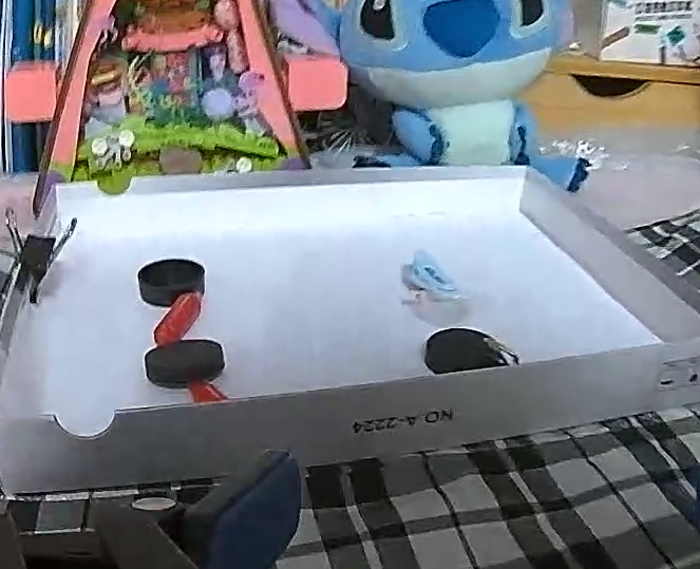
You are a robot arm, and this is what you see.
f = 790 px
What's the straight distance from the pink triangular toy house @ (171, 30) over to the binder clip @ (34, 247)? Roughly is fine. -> About 17 centimeters.
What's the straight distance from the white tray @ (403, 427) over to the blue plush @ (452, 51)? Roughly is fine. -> About 28 centimeters.
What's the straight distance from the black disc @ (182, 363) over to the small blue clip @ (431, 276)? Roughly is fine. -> About 14 centimeters.
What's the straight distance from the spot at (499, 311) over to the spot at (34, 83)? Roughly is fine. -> About 33 centimeters.
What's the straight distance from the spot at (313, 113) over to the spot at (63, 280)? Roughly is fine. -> About 28 centimeters.
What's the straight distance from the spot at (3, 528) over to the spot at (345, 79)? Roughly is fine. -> About 45 centimeters.
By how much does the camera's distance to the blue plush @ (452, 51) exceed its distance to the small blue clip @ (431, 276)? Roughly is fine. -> About 8 centimeters.
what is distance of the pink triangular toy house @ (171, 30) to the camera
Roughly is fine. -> About 46 centimeters.
